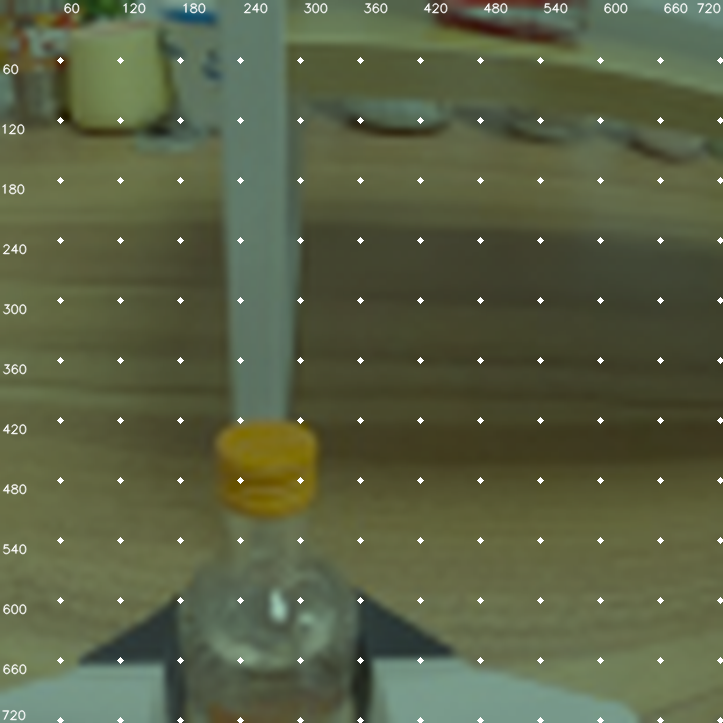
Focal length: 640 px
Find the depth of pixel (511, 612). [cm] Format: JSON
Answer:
{"value_cm": 19}
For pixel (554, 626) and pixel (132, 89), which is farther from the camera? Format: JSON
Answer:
{"value": "pixel (132, 89)"}
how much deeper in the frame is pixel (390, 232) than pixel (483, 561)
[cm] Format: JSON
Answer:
{"value_cm": 17}
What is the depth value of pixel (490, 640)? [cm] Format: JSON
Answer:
{"value_cm": 18}
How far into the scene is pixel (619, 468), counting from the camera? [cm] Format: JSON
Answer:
{"value_cm": 24}
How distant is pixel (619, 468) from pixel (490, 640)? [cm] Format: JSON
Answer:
{"value_cm": 10}
